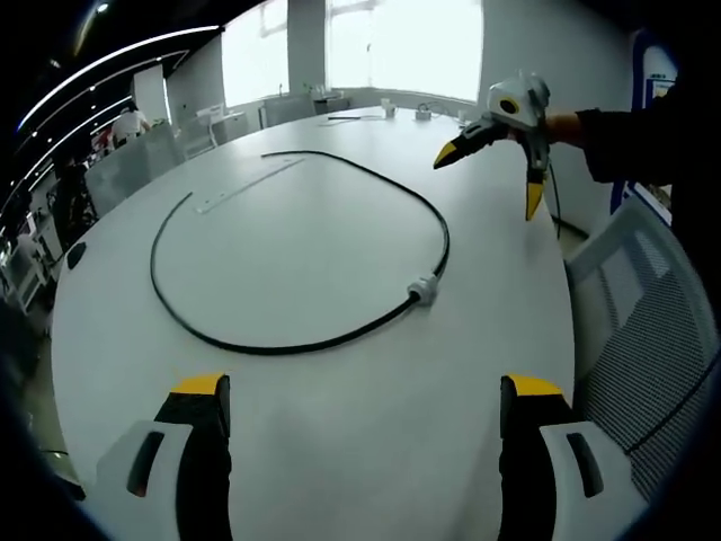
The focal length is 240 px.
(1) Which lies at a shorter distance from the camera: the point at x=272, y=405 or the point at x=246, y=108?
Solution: The point at x=272, y=405, I think.
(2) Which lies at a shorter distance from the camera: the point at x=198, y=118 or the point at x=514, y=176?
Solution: The point at x=514, y=176, I think.
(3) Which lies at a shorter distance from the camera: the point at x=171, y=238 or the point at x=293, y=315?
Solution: The point at x=293, y=315, I think.
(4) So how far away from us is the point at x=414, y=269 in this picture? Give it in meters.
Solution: It's about 0.253 metres away.
